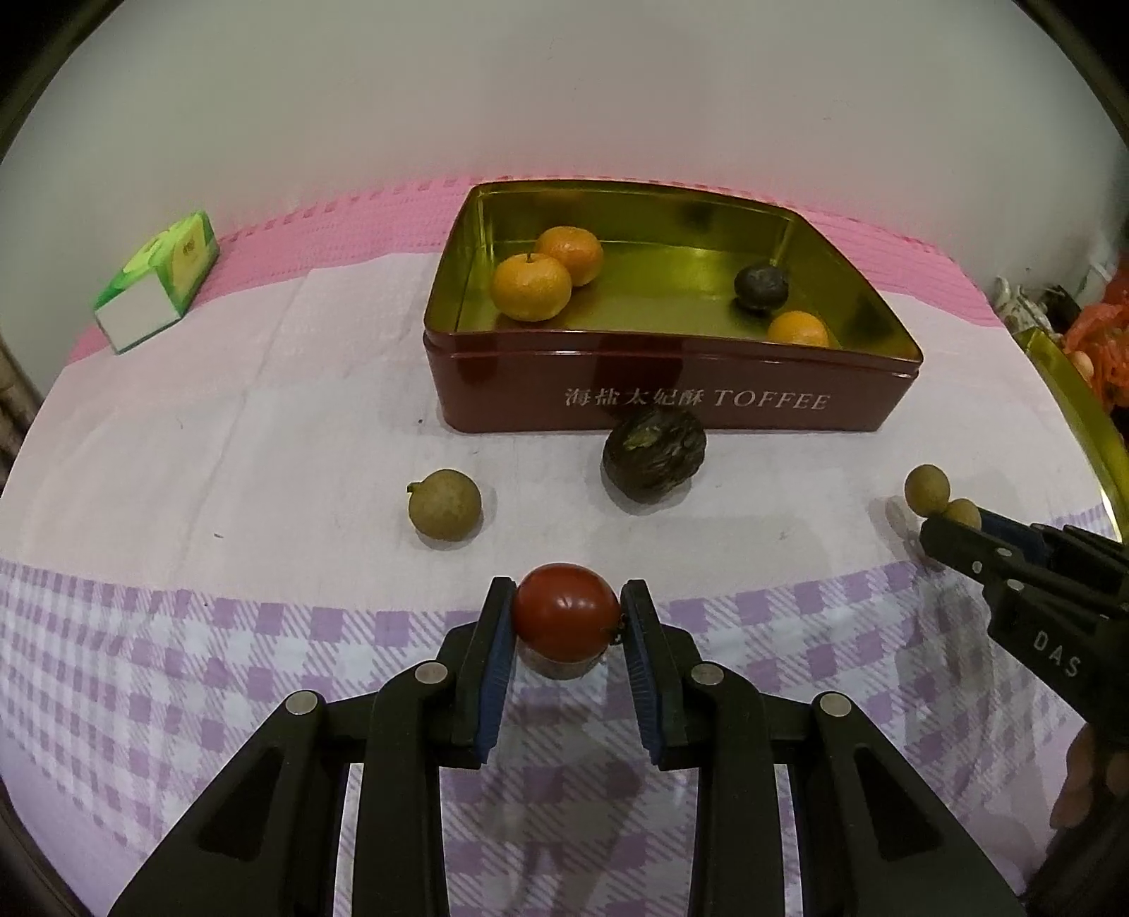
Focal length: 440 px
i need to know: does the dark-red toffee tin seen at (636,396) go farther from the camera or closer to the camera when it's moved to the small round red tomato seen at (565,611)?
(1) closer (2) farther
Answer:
1
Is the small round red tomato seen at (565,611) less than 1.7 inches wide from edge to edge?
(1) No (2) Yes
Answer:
2
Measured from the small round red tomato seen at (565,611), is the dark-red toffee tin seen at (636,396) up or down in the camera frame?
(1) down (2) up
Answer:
2
